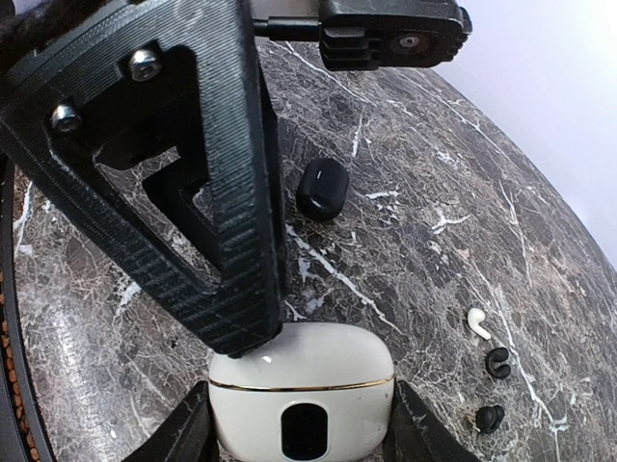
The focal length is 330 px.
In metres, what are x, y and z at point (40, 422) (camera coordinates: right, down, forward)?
(-0.150, 0.110, 0.128)

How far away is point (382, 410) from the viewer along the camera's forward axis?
0.08 meters

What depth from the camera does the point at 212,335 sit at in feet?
0.23

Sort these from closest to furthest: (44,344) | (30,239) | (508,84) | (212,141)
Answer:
(212,141), (44,344), (30,239), (508,84)

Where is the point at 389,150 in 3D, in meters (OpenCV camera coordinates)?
(0.103, -0.092, 0.357)

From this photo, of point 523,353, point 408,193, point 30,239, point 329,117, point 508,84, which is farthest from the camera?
point 508,84

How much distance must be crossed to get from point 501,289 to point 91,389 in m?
0.34

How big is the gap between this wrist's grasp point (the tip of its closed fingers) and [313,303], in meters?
0.13

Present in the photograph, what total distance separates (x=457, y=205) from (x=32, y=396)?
0.41m

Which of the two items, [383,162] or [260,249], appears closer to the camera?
[260,249]

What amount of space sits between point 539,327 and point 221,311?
1.089 feet

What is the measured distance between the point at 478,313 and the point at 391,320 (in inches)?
3.19

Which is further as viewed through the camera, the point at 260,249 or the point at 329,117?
the point at 329,117

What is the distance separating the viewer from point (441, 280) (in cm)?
26.5

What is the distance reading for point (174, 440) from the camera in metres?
0.06

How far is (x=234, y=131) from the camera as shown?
6.2 centimetres

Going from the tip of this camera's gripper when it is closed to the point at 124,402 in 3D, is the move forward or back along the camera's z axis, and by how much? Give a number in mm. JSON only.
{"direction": "forward", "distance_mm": 60}

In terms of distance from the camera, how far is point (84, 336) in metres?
0.17

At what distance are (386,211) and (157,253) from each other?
10.10 inches

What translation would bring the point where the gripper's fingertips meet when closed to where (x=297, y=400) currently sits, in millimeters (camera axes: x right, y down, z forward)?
(-1, -9, -17)

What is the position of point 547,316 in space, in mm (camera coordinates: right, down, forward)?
(262, 89, 274)

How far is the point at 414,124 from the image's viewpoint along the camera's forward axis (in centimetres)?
41.3

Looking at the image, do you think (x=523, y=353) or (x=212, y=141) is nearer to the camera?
(x=212, y=141)

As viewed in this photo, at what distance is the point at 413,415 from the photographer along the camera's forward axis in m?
0.07

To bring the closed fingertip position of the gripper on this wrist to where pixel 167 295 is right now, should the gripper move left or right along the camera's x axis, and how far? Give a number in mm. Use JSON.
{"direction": "left", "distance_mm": 30}

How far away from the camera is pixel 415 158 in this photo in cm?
36.3

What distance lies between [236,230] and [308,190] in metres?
0.19
